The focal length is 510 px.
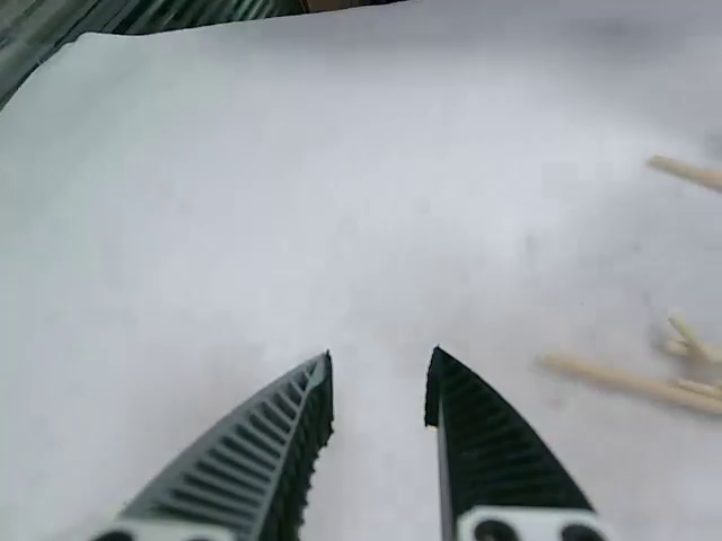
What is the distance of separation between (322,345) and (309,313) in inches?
0.79

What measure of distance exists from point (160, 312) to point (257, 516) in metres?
0.223

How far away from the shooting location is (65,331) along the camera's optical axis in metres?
0.290

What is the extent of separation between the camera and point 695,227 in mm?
237

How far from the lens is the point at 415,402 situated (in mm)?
218

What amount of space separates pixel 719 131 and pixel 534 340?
0.519 ft

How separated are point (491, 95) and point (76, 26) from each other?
48.8 cm

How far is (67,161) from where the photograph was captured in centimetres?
39.9

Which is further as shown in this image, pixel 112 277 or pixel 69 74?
pixel 69 74

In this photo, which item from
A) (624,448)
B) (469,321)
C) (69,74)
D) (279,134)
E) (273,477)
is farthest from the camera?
(69,74)

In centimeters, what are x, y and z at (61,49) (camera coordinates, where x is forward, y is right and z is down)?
(53.4, -31.3, -23.3)

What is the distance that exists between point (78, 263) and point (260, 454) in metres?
0.283

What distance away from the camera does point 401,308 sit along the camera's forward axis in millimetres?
247

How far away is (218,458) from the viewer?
0.092 metres

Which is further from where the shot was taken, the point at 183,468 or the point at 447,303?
the point at 447,303

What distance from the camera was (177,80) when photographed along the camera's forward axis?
1.421 feet

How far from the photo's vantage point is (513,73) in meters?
0.332

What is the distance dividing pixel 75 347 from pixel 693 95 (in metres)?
0.369

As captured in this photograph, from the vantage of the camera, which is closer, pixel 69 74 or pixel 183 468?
pixel 183 468

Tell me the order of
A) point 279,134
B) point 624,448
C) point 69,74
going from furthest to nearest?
point 69,74 → point 279,134 → point 624,448

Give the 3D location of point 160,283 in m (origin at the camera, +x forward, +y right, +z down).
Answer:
(0.295, -0.115, 0.007)

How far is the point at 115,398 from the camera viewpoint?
0.834 ft

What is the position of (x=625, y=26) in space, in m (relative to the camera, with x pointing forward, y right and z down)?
(0.334, 0.173, -0.160)
